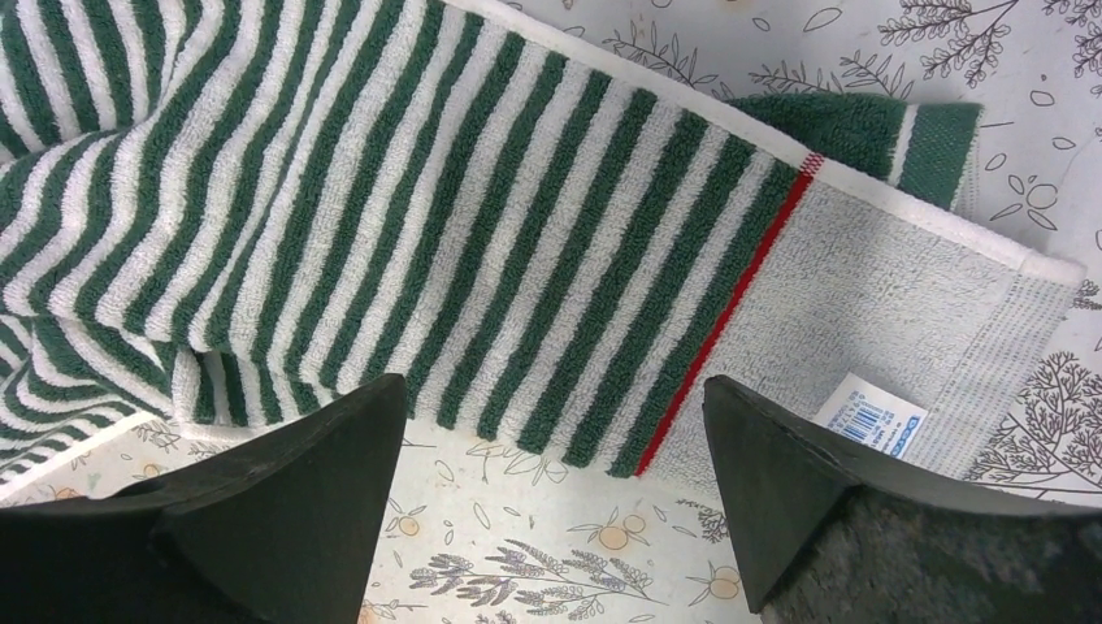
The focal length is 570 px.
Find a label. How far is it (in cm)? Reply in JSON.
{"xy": [866, 415], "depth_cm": 16.7}
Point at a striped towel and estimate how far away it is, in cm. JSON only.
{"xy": [338, 191], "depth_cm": 19.9}
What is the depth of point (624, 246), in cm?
18.5
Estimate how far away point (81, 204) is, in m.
0.21
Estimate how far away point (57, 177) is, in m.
0.21
